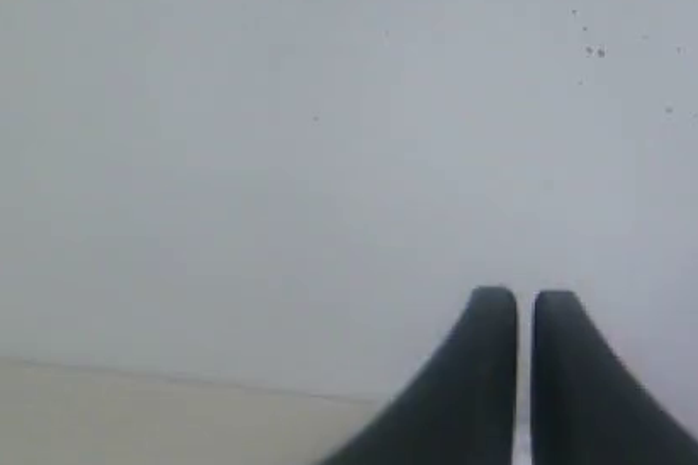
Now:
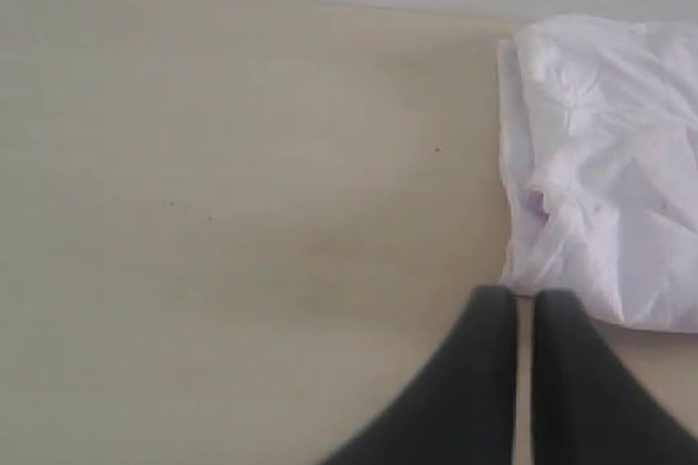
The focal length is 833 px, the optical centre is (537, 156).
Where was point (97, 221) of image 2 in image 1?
out of view
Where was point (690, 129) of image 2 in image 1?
out of view
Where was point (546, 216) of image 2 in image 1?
out of view
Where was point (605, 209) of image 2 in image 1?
out of view
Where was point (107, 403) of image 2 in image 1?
out of view
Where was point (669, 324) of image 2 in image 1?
out of view
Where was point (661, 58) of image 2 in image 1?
out of view
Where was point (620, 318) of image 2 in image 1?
out of view
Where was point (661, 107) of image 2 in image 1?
out of view
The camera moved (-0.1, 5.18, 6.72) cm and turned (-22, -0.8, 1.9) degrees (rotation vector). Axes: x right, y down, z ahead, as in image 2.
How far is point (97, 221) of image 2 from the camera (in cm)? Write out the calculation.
In image 1: out of view, so can't triangulate
Depth by eye ≈ 41.9 cm
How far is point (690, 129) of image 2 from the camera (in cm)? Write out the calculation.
In image 1: out of view, so can't triangulate
Depth by eye ≈ 51.2 cm
